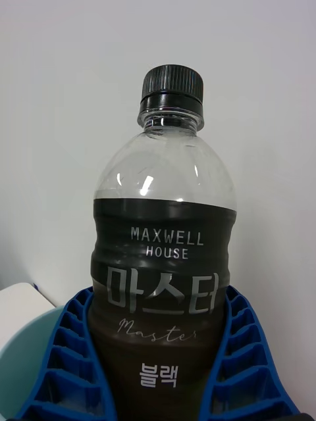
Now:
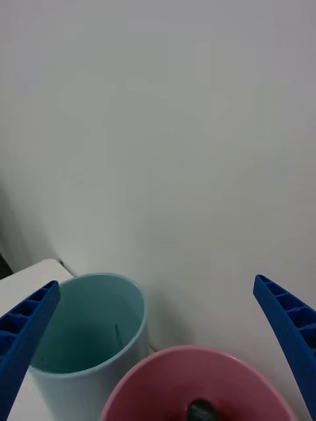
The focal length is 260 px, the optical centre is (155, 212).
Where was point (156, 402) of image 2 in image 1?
out of view
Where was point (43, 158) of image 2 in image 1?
[25, 174]
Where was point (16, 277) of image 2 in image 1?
out of view
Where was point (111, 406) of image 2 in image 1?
out of view
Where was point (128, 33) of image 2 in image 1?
[130, 52]
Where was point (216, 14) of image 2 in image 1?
[226, 40]
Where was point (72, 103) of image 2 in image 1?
[63, 119]
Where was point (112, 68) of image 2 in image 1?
[110, 86]
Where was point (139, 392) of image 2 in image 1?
out of view
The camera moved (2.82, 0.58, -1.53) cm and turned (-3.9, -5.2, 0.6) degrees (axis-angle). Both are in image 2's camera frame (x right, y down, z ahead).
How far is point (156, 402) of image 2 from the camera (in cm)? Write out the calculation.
Same point in image 1: out of view, so can't triangulate
Depth by eye ≈ 27.3 cm
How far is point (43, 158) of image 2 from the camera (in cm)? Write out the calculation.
Same point in image 1: (25, 174)
Lens distortion: small
With the camera's turn undone = (25, 174) rotated by (3.9, 5.2, -0.6) degrees = (52, 159)
Shift in x = 52 - 43 = 9 px, too small to triangulate
Depth by eye ≈ 64.4 cm
